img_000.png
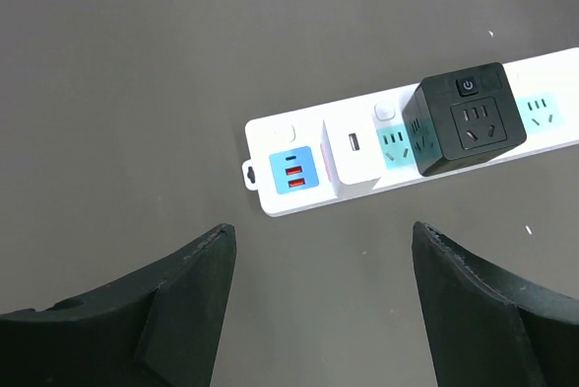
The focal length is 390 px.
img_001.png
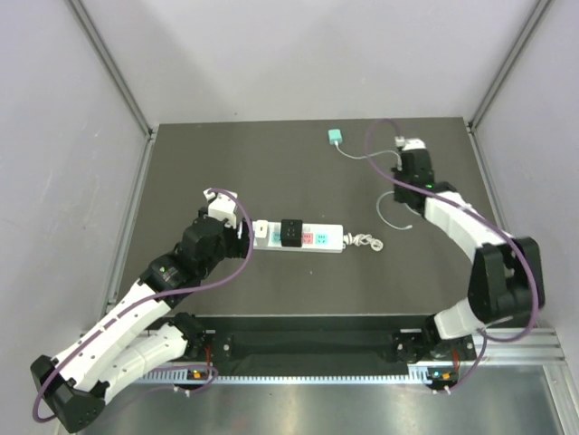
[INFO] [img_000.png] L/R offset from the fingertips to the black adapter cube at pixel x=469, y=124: right 0.10 m
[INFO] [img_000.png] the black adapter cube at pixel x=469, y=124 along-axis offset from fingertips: 0.11 m
